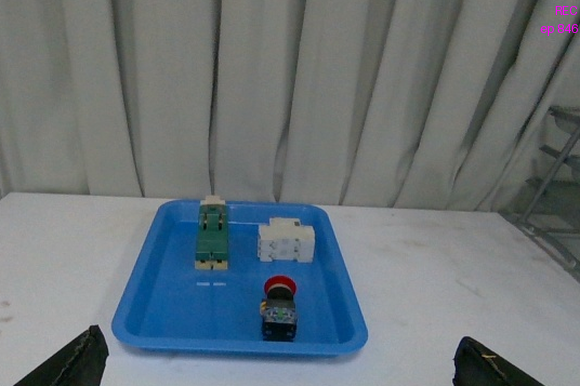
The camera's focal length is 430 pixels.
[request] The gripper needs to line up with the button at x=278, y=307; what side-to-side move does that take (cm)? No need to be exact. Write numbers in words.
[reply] right: four centimetres
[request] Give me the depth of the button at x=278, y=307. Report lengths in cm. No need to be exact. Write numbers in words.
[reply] forty-seven centimetres
